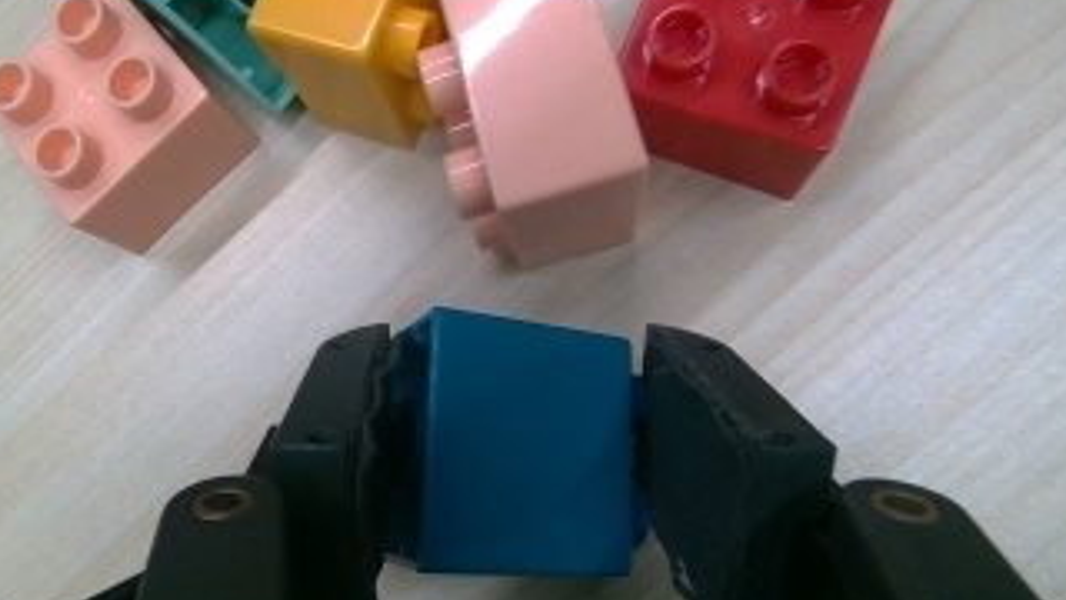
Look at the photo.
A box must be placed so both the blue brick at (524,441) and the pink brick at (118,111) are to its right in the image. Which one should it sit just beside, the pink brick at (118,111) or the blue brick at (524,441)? the pink brick
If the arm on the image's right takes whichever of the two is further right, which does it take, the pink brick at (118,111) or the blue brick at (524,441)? the blue brick
